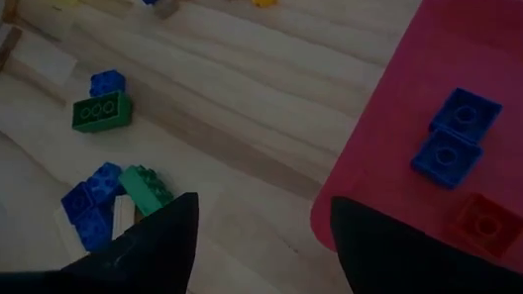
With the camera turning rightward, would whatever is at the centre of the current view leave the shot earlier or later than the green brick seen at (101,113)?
later
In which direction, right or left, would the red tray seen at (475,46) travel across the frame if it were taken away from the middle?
right
